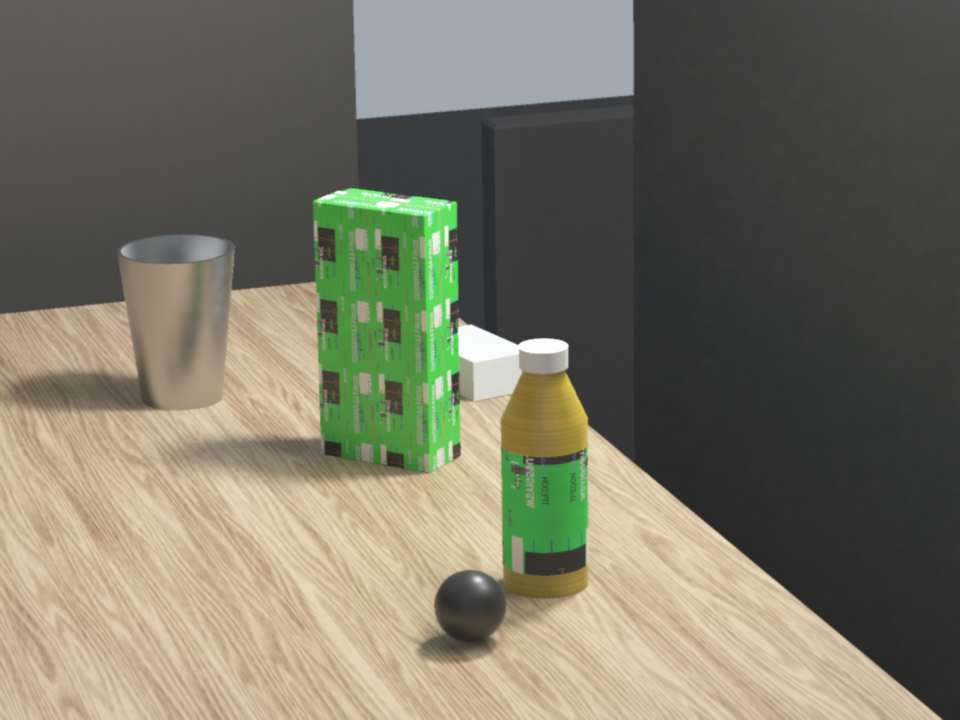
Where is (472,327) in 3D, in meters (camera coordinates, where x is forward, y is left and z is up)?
(2.451, 0.006, 0.025)

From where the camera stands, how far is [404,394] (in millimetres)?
2214

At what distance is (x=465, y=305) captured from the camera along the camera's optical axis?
5.647 metres

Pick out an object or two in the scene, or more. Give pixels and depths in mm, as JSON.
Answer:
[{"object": "bottle", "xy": [544, 478], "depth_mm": 1966}, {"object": "ball", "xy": [470, 605], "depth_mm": 1898}]

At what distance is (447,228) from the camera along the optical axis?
7.207 ft

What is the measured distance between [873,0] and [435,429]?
0.434 m

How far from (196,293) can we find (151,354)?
0.195ft

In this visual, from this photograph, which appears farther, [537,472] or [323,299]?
[323,299]

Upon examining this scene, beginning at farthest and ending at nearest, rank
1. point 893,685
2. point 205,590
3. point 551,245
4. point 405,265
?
point 551,245
point 405,265
point 205,590
point 893,685

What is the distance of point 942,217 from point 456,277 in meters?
0.334

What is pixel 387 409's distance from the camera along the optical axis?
2225 millimetres

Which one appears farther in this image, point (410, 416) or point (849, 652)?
point (410, 416)

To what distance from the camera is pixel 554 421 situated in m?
1.960

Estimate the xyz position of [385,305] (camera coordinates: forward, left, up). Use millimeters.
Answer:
(2203, 64, 37)

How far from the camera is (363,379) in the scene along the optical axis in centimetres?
222.8

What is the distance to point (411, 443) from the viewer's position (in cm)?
222.2

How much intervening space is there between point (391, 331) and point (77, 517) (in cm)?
24.8

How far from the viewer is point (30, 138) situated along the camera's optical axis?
2.771 meters
